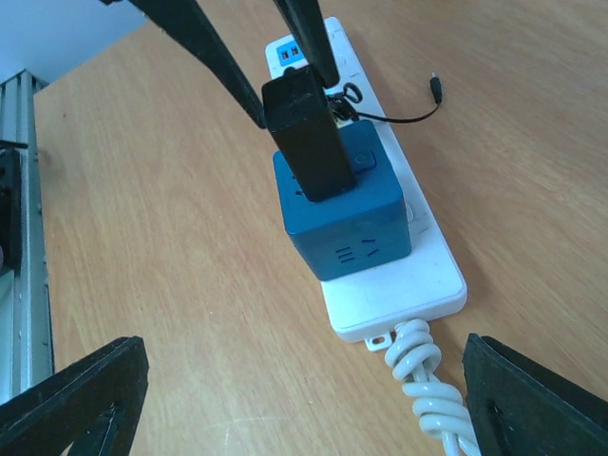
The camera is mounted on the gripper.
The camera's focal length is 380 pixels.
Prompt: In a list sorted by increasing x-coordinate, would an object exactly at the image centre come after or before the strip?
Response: Before

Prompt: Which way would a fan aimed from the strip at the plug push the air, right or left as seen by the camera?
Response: Left

